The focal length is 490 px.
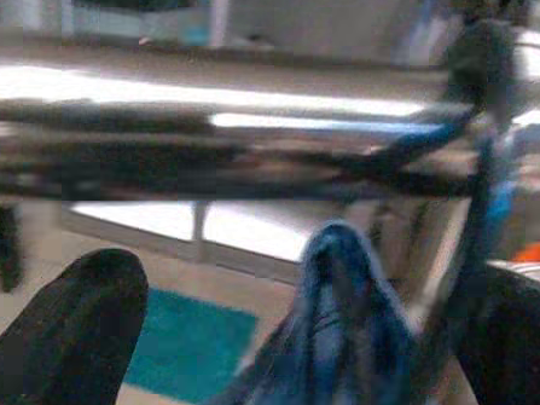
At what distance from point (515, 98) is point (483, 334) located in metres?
0.041

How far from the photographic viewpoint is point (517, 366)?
77mm

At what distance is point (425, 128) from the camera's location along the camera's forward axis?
0.083 meters

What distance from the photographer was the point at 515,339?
78mm

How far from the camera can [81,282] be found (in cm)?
8.0

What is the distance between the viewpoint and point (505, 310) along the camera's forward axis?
0.267ft

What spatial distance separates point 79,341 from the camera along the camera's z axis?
0.229 ft

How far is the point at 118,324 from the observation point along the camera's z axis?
8.3 centimetres

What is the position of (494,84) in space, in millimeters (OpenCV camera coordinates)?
(38, -20, 84)

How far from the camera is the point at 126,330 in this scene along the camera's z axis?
86 mm

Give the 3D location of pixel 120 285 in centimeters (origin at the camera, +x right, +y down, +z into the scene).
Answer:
(-2.6, 1.5, 8.5)

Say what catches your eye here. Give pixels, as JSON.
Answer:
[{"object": "dark hanger", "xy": [472, 233]}]

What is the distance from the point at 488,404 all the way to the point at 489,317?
0.049 ft
